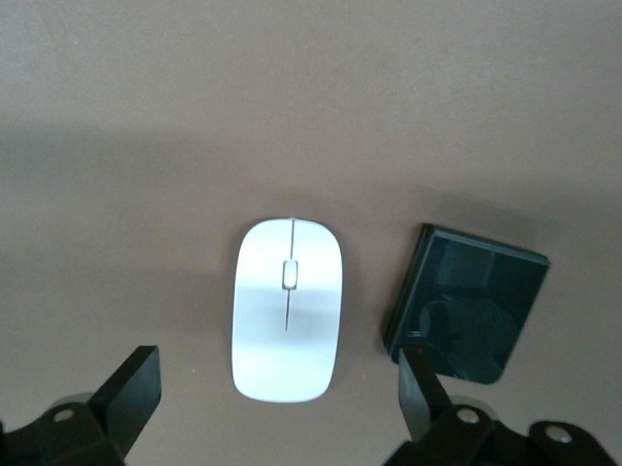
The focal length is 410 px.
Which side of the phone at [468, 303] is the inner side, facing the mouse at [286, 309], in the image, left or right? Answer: Left.
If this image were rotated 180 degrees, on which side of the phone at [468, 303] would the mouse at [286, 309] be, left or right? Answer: Right.
